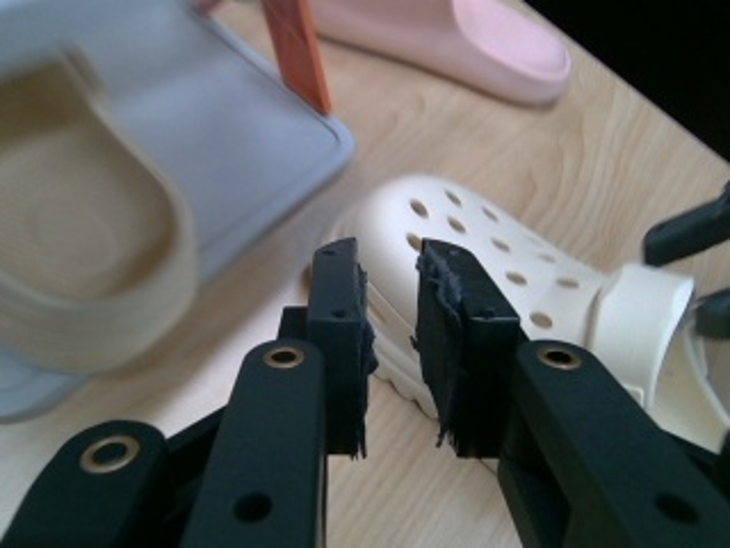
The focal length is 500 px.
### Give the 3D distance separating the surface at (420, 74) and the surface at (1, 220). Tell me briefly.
Best guess: 30 centimeters.

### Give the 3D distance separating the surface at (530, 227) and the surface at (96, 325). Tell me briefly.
Best guess: 27 centimeters.

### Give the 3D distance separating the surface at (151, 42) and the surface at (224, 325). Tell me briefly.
Best guess: 19 centimeters.

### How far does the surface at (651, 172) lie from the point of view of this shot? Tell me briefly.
Roughly 42 centimeters from the viewpoint.

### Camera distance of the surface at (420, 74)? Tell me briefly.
38 centimeters.

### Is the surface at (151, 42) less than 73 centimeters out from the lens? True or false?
True

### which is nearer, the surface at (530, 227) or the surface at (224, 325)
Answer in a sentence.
The surface at (224, 325) is closer to the camera.

